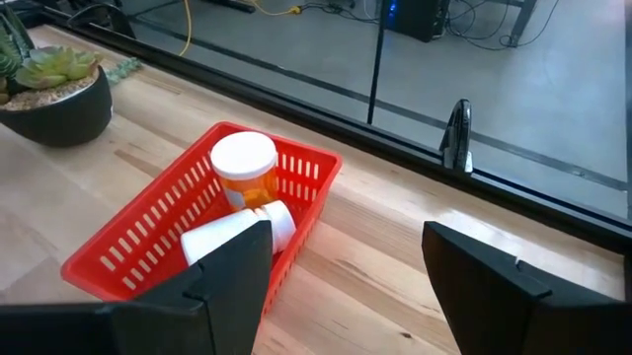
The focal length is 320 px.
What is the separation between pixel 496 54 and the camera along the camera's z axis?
234.6 centimetres

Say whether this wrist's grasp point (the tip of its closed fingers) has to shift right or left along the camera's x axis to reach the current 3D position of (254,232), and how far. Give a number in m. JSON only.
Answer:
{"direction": "left", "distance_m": 0.031}

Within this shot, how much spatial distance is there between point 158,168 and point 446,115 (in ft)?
5.807

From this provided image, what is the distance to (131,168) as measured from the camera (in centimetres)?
30.8

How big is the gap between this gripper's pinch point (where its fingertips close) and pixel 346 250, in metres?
0.145

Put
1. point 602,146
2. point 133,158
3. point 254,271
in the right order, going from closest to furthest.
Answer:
point 254,271
point 133,158
point 602,146

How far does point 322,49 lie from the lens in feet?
7.852

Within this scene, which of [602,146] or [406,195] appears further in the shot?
[602,146]

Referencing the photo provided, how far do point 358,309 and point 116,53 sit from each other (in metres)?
0.498

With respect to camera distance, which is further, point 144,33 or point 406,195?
point 144,33

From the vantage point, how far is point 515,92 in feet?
6.562

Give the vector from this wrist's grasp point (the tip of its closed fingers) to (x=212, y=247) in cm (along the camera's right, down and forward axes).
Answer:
(-8.0, 2.6, 9.4)

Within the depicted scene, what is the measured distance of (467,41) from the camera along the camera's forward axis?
2.492m

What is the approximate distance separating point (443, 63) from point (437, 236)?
245.6cm

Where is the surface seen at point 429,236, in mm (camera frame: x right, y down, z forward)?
(33, 18, 99)

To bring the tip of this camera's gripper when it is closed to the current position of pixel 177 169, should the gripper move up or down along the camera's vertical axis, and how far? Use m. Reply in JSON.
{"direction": "up", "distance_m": 0.024}

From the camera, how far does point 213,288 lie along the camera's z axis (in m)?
0.062

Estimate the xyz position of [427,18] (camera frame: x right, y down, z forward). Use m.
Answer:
(0.795, -1.211, 2.419)

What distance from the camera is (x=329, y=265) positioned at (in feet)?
0.786

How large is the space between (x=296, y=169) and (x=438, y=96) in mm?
1922

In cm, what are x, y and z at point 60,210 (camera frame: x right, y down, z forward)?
(-22.6, 2.9, 27.3)

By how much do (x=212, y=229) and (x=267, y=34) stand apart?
267.3 centimetres

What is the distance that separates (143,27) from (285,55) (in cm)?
132.7

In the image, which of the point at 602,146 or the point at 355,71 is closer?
the point at 602,146

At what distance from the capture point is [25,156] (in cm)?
31.9

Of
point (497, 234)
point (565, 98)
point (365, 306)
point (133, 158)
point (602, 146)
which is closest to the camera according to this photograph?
point (365, 306)

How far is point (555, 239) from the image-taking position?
25.7 centimetres
